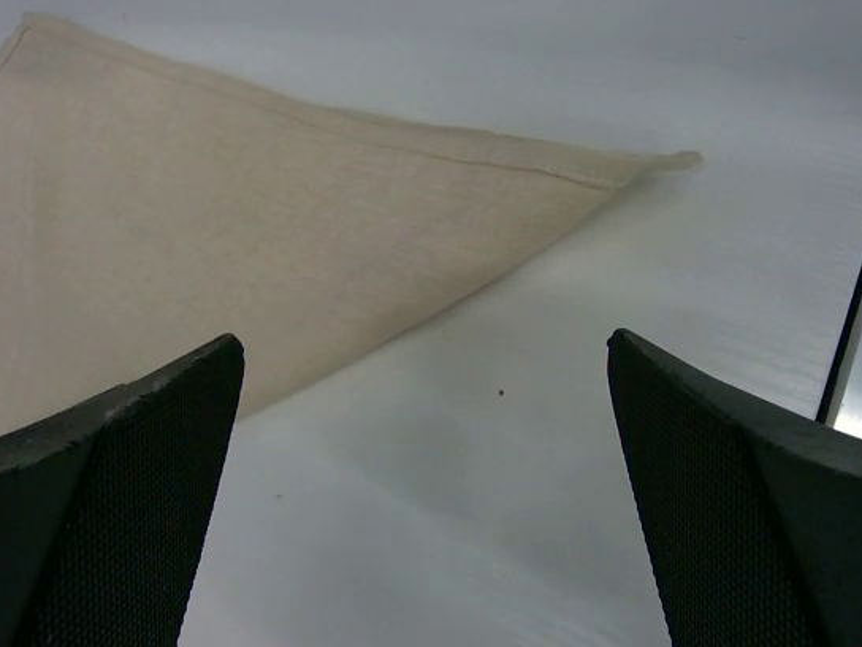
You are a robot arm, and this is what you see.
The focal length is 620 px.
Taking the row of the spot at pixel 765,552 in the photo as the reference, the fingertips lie above it.
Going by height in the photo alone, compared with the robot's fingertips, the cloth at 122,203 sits higher.
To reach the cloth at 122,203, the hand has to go left.
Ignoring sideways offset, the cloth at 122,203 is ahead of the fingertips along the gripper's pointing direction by 0.16 meters.
